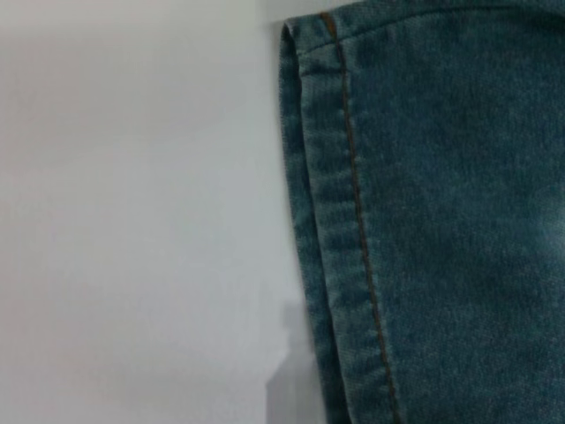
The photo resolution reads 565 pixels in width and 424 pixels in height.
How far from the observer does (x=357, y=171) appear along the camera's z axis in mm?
182

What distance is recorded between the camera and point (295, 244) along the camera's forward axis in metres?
0.186

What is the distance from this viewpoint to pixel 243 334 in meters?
0.185

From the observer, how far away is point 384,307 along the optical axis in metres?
0.180

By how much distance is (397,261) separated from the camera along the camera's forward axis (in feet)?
0.592

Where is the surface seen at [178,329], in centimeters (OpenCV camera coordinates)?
(-3.4, 4.0, 18.7)

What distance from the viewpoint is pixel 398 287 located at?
0.591 feet

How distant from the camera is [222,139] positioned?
0.620 ft

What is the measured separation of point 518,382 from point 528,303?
2.6 centimetres

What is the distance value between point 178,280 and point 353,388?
6.9 centimetres

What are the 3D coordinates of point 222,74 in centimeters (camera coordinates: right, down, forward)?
(-1.9, -4.9, 19.0)

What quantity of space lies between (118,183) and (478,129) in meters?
0.124

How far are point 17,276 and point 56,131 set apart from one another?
0.053 m

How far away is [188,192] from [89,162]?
37 mm

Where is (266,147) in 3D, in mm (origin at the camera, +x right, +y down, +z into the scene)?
(-4, -23, 188)

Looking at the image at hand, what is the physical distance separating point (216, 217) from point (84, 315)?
57 mm

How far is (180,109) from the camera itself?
0.190 meters

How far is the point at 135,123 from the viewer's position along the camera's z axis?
191 millimetres
